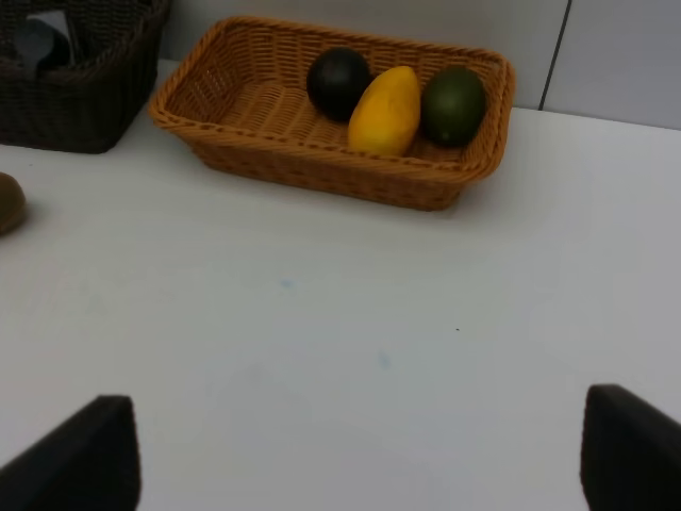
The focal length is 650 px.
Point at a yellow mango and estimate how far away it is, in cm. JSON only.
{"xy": [384, 121], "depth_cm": 55.5}
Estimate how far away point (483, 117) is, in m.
0.59
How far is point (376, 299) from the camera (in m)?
0.50
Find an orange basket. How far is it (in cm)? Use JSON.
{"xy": [235, 101], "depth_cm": 66.3}
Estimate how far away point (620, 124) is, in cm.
67.3
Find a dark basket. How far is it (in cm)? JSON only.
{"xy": [79, 109], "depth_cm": 56.8}
